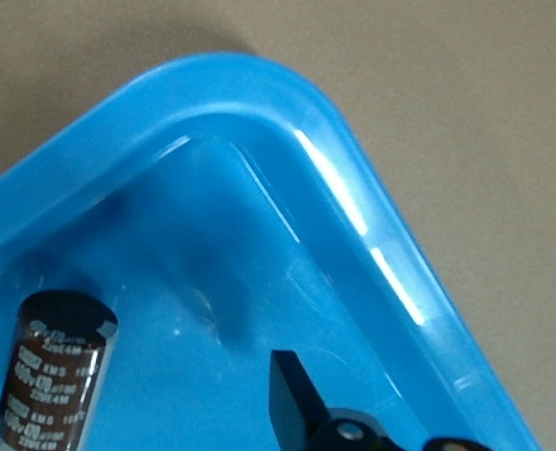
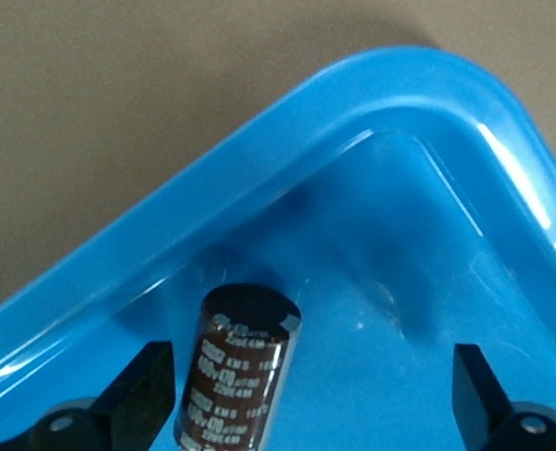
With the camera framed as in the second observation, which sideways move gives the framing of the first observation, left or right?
right
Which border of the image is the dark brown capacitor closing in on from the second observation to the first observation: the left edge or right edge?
left edge
